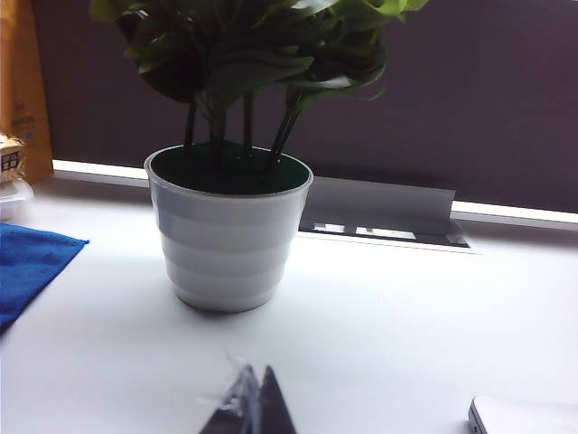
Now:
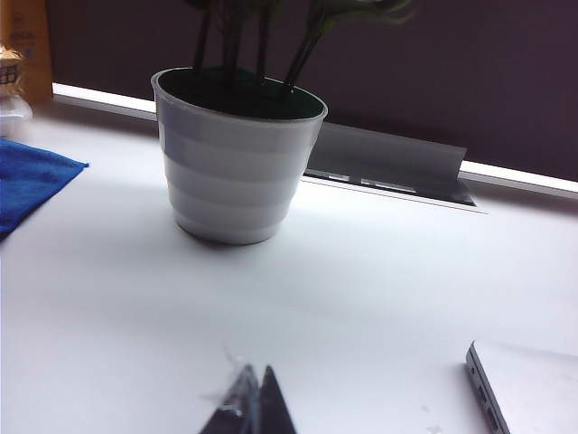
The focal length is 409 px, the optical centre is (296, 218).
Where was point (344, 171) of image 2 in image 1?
[338, 221]
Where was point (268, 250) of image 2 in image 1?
[264, 315]
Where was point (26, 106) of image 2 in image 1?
[28, 188]
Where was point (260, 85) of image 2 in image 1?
[248, 157]
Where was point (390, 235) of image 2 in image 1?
[386, 287]
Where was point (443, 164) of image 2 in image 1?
[434, 207]
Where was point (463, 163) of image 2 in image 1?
[455, 204]
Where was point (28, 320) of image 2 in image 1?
[33, 413]
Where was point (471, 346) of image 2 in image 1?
[472, 404]
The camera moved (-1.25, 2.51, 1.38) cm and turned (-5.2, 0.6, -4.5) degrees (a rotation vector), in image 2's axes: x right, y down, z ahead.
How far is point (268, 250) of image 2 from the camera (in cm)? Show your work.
In image 1: (264, 315)
Lens distortion: small
Without the rotation = (264, 315) rotated by (5.2, -0.6, 4.5) degrees = (254, 274)
Disparity in y = 274 - 250 = 24 px
Pixels from centre = 274 - 218 = 56 px
Depth = (focal length · move down - pixels from centre · move ahead) / disparity = (409 · 2.51 - 56 · 1.38) / 24 = (1026.59 - 77.28) / 24 = 949.31 / 24 = 39.6 cm
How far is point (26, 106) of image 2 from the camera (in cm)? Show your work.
In image 1: (28, 188)
Lens distortion: small
Without the rotation = (28, 188) rotated by (5.2, -0.6, 4.5) degrees = (23, 128)
Disparity in y = 128 - 106 = 22 px
Pixels from centre = 128 - 218 = -90 px
Depth = (focal length · move down - pixels from centre · move ahead) / disparity = (409 · 2.51 - (-90) · 1.38) / 22 = (1026.59 - (-124.2)) / 22 = 1150.79 / 22 = 52.3 cm
